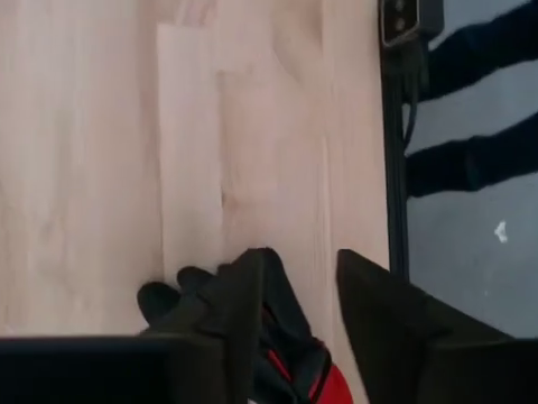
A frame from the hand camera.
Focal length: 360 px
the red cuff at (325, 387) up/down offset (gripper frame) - Down by 14.8 cm.
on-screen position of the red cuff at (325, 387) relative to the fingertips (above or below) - Below.
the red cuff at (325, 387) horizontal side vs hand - Right.
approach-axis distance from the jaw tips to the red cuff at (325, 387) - 9.5 cm.
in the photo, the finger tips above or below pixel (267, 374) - Above.
